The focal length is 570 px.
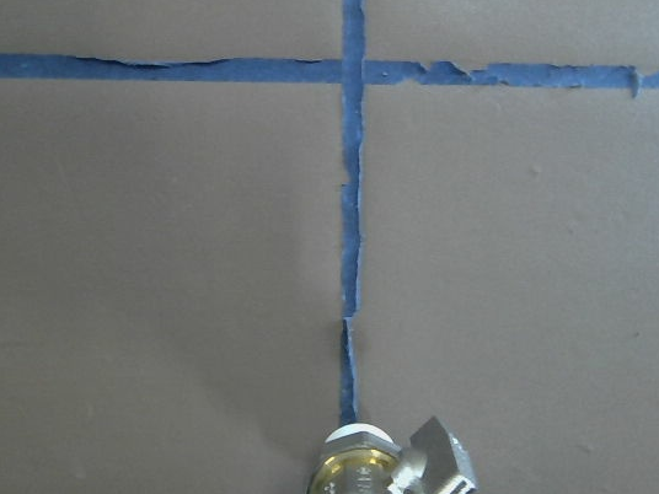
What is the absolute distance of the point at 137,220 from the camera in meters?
0.241

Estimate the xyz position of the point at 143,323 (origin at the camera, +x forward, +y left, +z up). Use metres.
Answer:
(0.242, 0.079, -0.033)

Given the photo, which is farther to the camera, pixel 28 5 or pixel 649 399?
pixel 649 399

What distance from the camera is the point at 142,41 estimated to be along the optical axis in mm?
240

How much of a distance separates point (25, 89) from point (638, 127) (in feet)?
0.865

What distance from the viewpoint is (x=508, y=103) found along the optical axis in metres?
0.251

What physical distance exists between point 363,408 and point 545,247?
0.352 feet

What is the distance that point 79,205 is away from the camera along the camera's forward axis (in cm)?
23.9

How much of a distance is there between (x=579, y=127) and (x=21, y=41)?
0.239m

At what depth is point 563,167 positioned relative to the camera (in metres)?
0.253

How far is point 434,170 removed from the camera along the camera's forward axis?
0.249 meters

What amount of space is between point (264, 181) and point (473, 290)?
10.3 cm

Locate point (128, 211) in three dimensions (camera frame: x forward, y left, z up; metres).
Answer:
(0.241, 0.084, 0.015)

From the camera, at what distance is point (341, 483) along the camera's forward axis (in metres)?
0.184

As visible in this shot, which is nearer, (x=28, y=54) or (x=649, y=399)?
(x=28, y=54)

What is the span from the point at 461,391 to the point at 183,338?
0.123 meters

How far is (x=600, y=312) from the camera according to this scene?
0.838 ft

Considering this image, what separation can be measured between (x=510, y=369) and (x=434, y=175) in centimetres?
9.3

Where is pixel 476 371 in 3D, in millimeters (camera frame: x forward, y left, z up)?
(252, -65, -55)

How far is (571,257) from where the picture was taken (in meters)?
0.254
